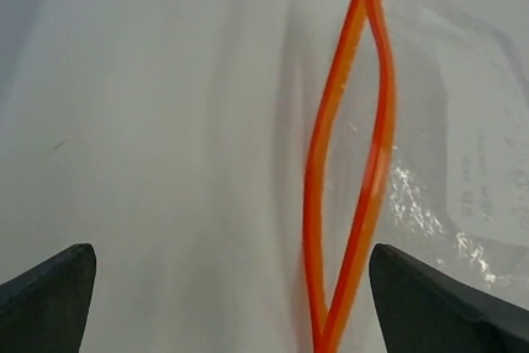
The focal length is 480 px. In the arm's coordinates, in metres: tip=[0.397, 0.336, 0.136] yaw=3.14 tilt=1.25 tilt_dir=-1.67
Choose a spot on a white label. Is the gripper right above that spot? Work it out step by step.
White label: at (496, 191)
Spot straight below the gripper: (169, 310)
Offset right in the picture ≈ 0.251 m
Offset up in the picture ≈ 0.098 m
Picture right, in the arm's axes = (cos(yaw), sin(yaw)) = (cos(3.14), sin(3.14)) = (-1.000, 0.002)
Picture up, in the arm's axes = (-sin(yaw), cos(yaw)) = (-0.002, -1.000)
Move = offset right * picture right + offset up * picture up = 0.251 * (-1.000, 0.002) + 0.098 * (-0.002, -1.000) = (-0.251, -0.097) m
Target = tip + move = (0.397, 0.336) + (-0.251, -0.097) = (0.146, 0.239) m
Distance to move = sqrt((-0.251)^2 + (-0.097)^2) = 0.269 m
Lined up (within 0.02 m)? 0.269 >= 0.02, so no
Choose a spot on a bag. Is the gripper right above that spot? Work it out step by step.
Bag: at (433, 115)
Spot straight below the gripper: (169, 310)
Offset right in the picture ≈ 0.200 m
Offset up in the picture ≈ 0.154 m
Picture right, in the arm's axes = (cos(yaw), sin(yaw)) = (cos(3.14), sin(3.14)) = (-1.000, 0.002)
Picture up, in the arm's axes = (-sin(yaw), cos(yaw)) = (-0.002, -1.000)
Move = offset right * picture right + offset up * picture up = 0.200 * (-1.000, 0.002) + 0.154 * (-0.002, -1.000) = (-0.200, -0.154) m
Target = tip + move = (0.397, 0.336) + (-0.200, -0.154) = (0.197, 0.182) m
Distance to move = sqrt((-0.200)^2 + (-0.154)^2) = 0.252 m
Lined up (within 0.02 m)? 0.252 >= 0.02, so no
